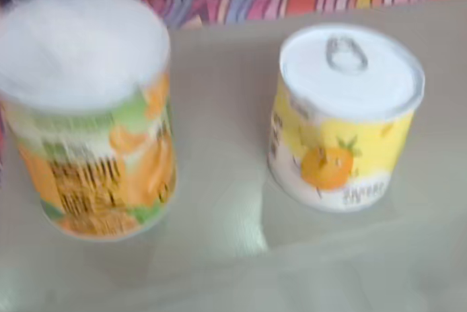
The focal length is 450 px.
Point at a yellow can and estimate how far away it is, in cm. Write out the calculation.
Position in the image: (352, 81)
Endpoints: (334, 211), (357, 26)
Size in pixels = sqrt((357 - 334)^2 + (211 - 26)^2) = 186 px
Physical size ≈ 9.8 cm
Depth = focal length * physical size / size in pixels = 450 * 9.8 / 186 = 23.7 cm
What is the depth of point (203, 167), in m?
0.266
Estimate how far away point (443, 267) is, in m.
0.314
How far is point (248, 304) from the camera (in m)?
0.263
